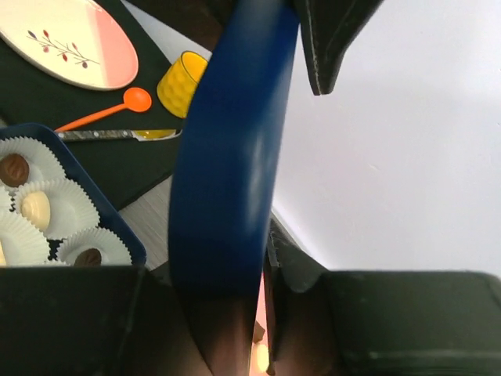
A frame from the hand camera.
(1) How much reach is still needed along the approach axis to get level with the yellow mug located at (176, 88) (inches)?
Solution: 14.6 inches
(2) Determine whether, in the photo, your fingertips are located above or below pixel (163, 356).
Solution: above
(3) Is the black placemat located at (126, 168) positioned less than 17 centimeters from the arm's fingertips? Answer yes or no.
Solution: no
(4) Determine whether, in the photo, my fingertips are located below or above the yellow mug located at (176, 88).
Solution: below
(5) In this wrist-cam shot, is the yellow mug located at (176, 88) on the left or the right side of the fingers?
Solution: left
